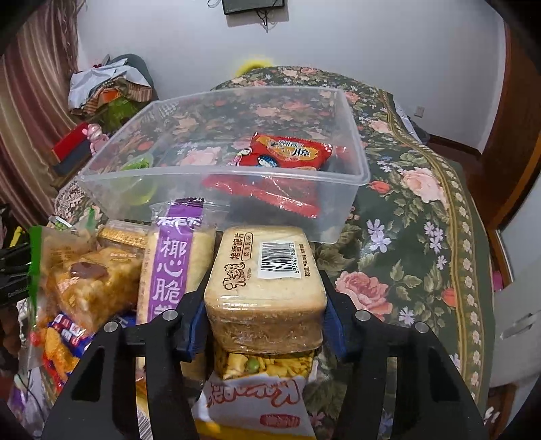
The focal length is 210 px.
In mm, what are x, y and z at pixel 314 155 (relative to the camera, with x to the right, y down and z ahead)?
(47, -65, 187)

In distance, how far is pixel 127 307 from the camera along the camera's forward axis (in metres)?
0.11

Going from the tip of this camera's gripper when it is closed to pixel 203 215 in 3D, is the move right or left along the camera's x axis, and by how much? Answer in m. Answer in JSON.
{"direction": "left", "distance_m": 0.039}

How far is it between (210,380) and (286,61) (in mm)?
1583

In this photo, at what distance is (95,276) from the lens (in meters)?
0.09

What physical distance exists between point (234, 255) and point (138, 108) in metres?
1.75

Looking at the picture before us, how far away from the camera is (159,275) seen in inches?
4.12

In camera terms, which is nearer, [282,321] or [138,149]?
[282,321]

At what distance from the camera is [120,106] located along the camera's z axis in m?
1.08

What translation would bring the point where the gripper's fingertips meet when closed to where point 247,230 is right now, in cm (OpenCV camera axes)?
(-1.2, -3.3, 0.2)

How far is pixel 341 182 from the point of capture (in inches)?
4.07

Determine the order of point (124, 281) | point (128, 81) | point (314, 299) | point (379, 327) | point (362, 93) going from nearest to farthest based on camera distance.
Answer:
point (379, 327), point (314, 299), point (124, 281), point (362, 93), point (128, 81)

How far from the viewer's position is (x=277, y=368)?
0.300 feet

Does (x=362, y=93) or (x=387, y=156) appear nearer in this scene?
(x=387, y=156)

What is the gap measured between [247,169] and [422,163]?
21.7 centimetres

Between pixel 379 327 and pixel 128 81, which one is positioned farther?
pixel 128 81

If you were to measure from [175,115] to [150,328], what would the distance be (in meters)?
0.27

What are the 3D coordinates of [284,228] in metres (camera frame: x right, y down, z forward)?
(0.013, 0.003, 0.134)

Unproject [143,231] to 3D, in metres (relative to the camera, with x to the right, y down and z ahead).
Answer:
(-0.098, 0.005, 0.149)

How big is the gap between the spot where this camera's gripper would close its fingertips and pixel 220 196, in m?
0.06

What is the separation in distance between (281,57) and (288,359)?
1.56 metres

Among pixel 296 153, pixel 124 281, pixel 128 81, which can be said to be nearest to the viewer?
pixel 124 281

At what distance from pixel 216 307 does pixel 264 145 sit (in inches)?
6.04

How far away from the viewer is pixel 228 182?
119mm

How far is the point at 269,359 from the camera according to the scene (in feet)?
0.31

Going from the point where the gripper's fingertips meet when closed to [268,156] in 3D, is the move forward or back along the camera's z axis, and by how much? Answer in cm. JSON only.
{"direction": "forward", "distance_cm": 4.7}

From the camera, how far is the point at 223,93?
210mm
